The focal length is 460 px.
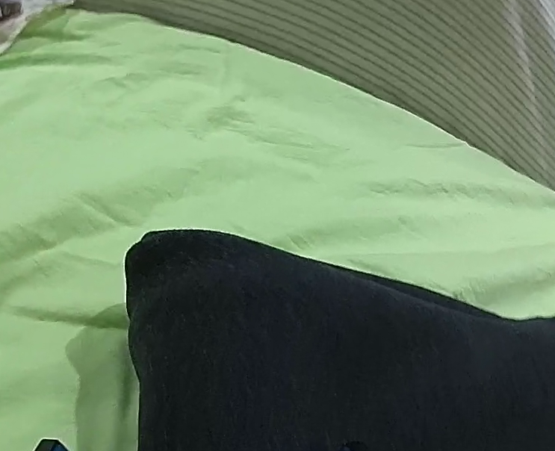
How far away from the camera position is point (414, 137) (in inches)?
17.61

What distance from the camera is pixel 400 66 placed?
45.7 cm

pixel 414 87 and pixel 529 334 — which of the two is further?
pixel 414 87

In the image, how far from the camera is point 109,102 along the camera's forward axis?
0.317 m

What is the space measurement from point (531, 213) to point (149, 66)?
1.356ft

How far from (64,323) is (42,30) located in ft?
1.037

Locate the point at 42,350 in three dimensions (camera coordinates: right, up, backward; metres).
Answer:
(-0.092, -0.047, -0.160)

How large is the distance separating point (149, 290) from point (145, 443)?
4.8cm

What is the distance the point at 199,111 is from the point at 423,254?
19.2 centimetres

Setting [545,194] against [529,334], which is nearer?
[529,334]

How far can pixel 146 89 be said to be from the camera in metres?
0.342

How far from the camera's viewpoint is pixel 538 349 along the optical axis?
180mm

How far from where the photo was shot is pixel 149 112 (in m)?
0.324

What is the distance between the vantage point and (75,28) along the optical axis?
377 mm

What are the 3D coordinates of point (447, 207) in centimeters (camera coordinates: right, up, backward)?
(15.0, 2.1, -39.2)

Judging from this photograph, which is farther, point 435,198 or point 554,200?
point 554,200

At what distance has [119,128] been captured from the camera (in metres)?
0.298
